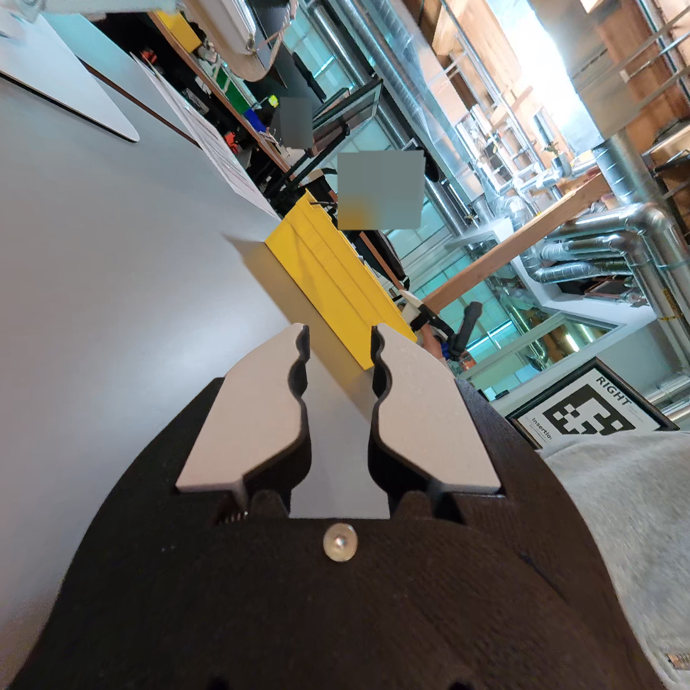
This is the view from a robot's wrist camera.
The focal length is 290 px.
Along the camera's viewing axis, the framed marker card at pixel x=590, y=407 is 83.0 centimeters out.
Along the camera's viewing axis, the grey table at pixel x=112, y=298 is 14.7 centimeters out.
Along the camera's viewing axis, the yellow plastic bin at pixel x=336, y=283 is 45.0 centimeters out.
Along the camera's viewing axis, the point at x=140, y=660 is 3.8 centimeters out.
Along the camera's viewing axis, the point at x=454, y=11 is 335.7 centimeters out.
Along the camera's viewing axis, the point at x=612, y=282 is 339.0 centimeters out.
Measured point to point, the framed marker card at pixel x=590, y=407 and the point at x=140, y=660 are 108.6 centimeters apart.
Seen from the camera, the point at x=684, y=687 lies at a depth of 18.8 centimeters.
